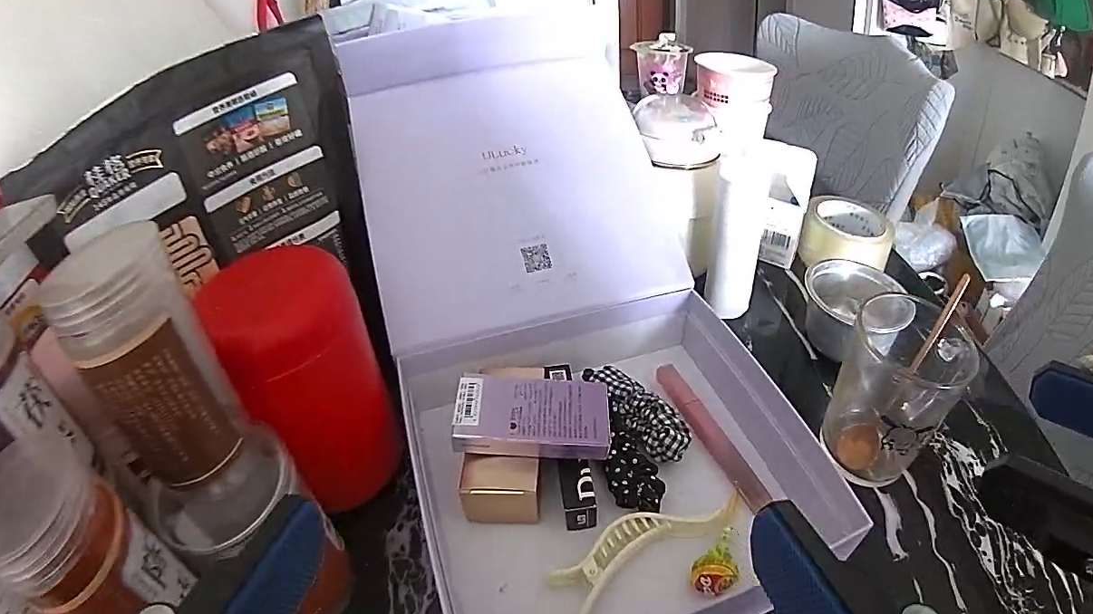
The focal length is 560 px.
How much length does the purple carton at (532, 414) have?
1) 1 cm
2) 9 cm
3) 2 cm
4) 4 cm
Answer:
2
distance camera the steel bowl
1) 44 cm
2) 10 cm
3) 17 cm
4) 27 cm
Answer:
1
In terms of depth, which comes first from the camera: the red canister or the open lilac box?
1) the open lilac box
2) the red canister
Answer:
2
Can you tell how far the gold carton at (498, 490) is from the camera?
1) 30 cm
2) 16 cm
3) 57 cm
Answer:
1
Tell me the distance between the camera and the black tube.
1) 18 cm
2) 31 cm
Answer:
2
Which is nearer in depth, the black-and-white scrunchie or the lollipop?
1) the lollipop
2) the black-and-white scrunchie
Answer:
1
